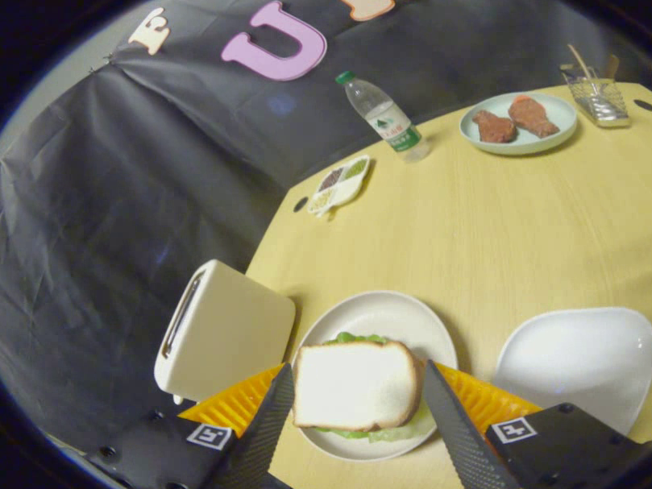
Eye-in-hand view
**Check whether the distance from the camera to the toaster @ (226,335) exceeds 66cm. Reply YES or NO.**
NO

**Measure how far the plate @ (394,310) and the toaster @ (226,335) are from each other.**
21.1cm

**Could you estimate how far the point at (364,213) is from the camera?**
45.3cm

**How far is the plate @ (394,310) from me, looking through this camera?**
26.0cm

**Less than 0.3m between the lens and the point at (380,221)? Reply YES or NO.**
NO

